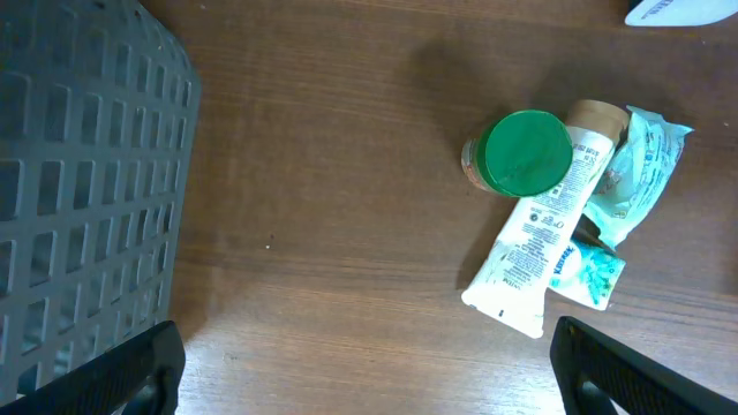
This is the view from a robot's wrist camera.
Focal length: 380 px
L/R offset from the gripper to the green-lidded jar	10.8 centimeters right.
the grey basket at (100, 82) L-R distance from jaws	14.7 centimeters left.
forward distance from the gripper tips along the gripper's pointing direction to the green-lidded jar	19.5 centimeters.
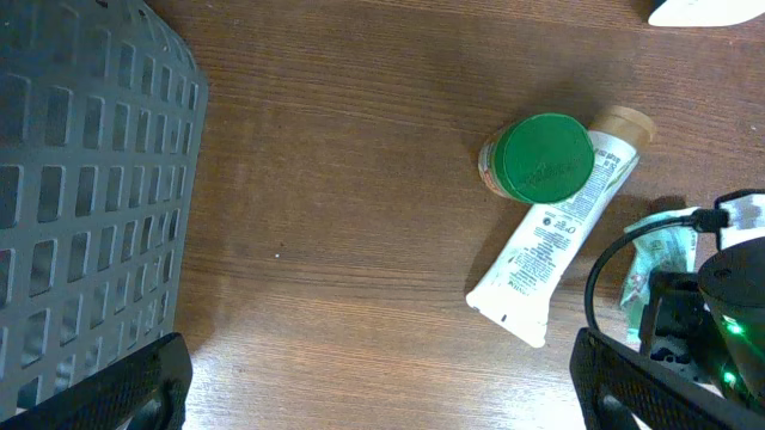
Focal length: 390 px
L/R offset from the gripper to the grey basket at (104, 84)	14.7 centimeters left.
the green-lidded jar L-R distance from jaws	11.0 centimeters right.
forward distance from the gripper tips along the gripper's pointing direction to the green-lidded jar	19.7 centimeters.
